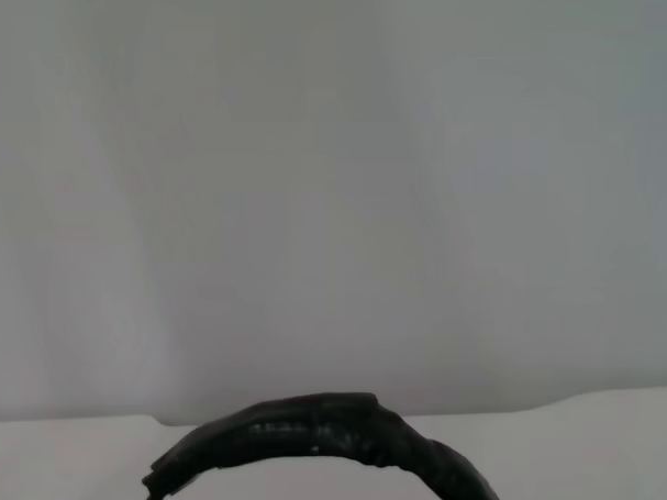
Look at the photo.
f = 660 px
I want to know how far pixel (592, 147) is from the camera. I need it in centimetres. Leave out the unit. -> 40.6
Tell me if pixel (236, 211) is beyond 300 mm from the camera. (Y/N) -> Y
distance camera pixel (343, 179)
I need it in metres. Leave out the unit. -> 0.468
